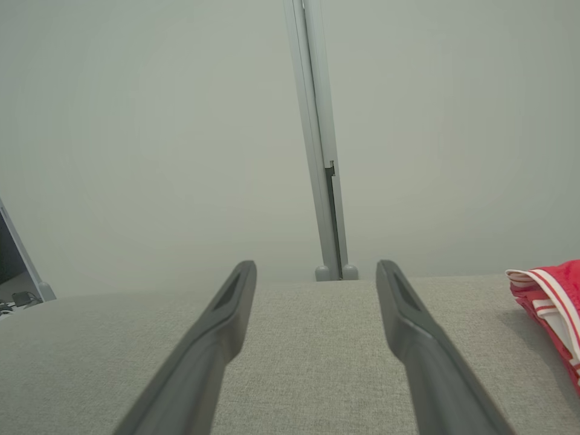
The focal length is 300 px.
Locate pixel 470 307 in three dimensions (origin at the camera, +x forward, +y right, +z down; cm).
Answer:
(31.0, 20.0, 10.0)

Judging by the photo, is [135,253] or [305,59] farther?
[135,253]

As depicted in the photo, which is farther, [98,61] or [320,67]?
[98,61]

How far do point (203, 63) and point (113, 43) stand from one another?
0.734ft

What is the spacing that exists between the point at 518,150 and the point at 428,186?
0.599 feet

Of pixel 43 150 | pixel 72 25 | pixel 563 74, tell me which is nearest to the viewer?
pixel 563 74

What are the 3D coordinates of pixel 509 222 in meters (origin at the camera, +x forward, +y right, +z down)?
(0.615, 0.480, 0.010)

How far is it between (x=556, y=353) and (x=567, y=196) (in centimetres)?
51.6

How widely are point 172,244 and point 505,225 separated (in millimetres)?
842

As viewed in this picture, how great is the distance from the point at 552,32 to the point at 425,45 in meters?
0.222

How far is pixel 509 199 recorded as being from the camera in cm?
60.3

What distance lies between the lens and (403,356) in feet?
0.247

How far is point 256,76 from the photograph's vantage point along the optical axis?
67.1cm

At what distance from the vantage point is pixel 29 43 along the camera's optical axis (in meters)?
0.771

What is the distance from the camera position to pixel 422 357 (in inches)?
2.58

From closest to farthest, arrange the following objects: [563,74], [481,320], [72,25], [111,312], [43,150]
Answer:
[481,320] < [111,312] < [563,74] < [72,25] < [43,150]

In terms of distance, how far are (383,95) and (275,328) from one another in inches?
20.26

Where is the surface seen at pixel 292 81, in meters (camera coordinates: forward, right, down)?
(0.656, 0.006, -0.289)

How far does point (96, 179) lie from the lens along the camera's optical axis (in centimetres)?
84.8

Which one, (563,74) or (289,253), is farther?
(289,253)

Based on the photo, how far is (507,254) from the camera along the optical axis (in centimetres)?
63.5

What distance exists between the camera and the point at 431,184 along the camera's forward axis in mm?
636

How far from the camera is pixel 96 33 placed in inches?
28.50
